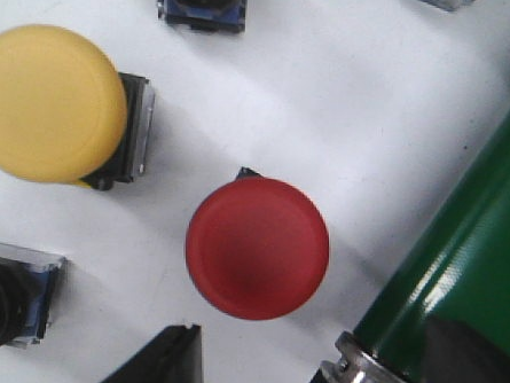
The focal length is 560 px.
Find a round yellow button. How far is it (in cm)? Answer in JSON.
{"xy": [44, 103], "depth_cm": 13.7}
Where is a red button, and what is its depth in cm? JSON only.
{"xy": [258, 235], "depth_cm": 14.7}
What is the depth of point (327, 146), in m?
0.223
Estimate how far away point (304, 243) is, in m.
0.148
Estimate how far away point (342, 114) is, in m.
0.222
